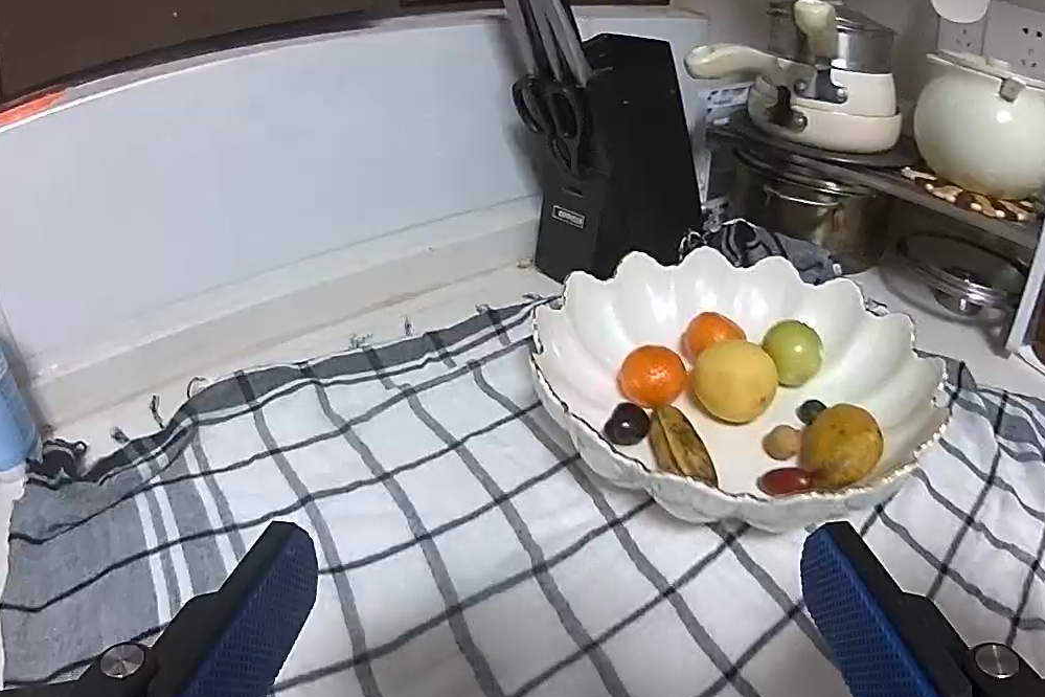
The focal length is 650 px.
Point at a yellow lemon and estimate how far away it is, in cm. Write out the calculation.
Location: (735, 378)
Opposite edges: (689, 382), (777, 382)
Apparent size = 777 - 689 = 88 px
Physical size ≈ 5.9 cm
Distance from the camera = focal length * physical size / apparent size = 650 * 5.9 / 88 = 43.6 cm
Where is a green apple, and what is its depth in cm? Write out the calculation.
Location: (793, 350)
Opposite edges: (780, 322), (809, 379)
Apparent size = sqrt((809 - 780)^2 + (379 - 322)^2) = 64 px
Physical size ≈ 4.7 cm
Distance from the camera = focal length * physical size / apparent size = 650 * 4.7 / 64 = 47.7 cm
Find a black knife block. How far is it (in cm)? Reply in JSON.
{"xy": [617, 153], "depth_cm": 53.6}
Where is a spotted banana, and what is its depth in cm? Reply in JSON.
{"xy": [682, 443], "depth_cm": 37.8}
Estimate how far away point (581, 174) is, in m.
0.560
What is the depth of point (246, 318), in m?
0.507
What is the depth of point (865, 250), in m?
0.644
